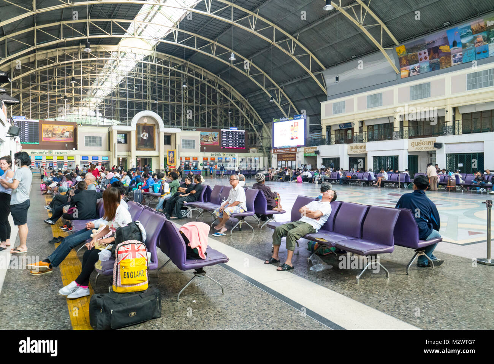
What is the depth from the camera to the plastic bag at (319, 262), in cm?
506.1
